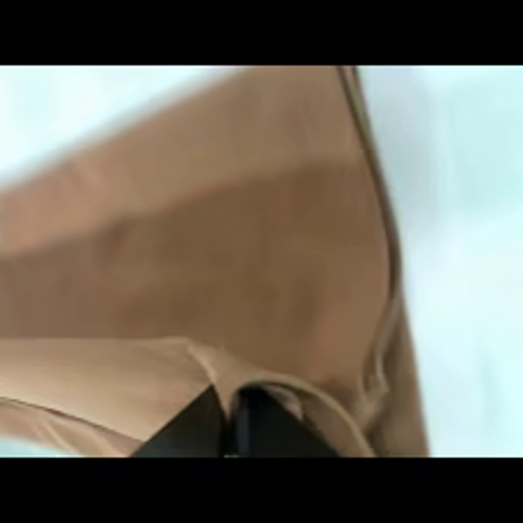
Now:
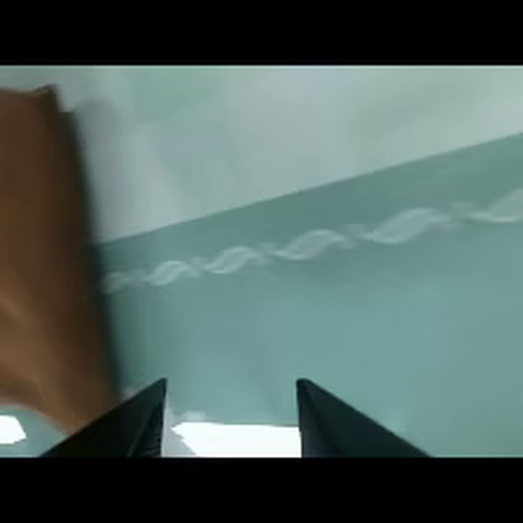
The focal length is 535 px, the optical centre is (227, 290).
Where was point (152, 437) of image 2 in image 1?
on the gripper
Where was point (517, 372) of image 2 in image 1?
out of view
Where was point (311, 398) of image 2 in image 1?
on the gripper
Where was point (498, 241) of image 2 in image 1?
out of view
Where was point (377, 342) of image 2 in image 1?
out of view
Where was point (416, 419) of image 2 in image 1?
out of view
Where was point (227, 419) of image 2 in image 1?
out of view
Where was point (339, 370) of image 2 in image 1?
out of view
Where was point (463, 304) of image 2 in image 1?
out of view
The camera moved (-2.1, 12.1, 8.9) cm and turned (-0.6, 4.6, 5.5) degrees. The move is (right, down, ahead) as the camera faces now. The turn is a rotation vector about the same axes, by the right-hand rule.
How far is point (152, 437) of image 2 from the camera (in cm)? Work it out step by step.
Same point in image 1: it moves with the camera, so can't triangulate
Depth by eye ≈ 17.1 cm
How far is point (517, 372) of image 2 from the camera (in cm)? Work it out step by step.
Same point in image 1: out of view, so can't triangulate
Depth by eye ≈ 17.4 cm
